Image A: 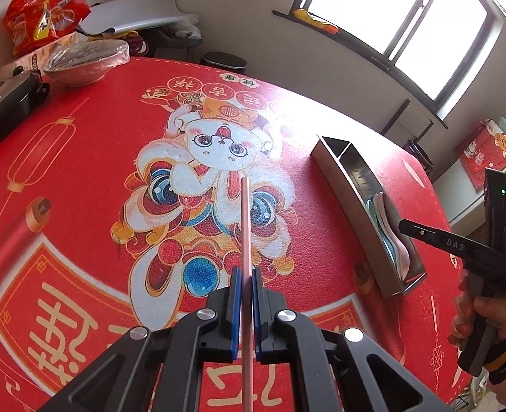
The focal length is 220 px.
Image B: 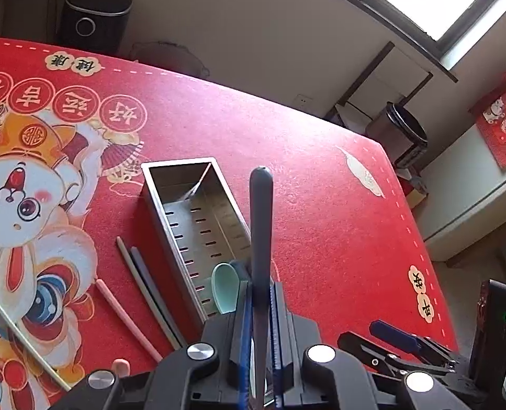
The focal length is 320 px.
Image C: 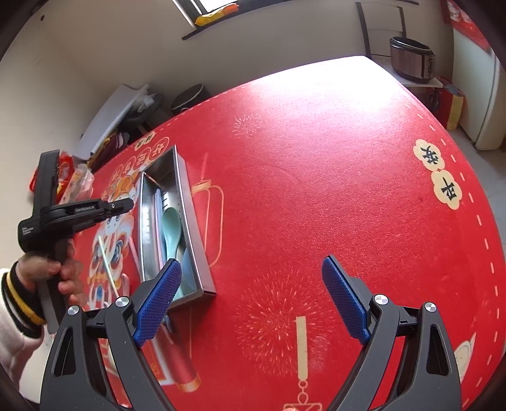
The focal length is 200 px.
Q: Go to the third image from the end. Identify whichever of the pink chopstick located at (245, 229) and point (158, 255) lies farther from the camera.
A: point (158, 255)
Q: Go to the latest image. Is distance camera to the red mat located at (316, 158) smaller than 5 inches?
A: no
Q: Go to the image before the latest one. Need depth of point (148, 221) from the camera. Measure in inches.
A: 14 inches
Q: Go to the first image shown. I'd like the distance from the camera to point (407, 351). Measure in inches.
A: 8 inches
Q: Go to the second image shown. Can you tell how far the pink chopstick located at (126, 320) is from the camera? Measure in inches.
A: 11 inches
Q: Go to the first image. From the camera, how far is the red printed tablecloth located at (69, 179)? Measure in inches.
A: 8 inches
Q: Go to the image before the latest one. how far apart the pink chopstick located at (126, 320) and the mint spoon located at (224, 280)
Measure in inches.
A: 4 inches
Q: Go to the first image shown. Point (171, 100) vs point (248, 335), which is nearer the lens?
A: point (248, 335)
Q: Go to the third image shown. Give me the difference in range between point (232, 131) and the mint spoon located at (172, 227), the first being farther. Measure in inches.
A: 3 inches
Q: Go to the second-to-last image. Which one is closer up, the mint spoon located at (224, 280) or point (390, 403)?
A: point (390, 403)
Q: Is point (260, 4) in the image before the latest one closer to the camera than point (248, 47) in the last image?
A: no
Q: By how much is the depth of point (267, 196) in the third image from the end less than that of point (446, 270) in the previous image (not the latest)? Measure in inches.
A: 69 inches
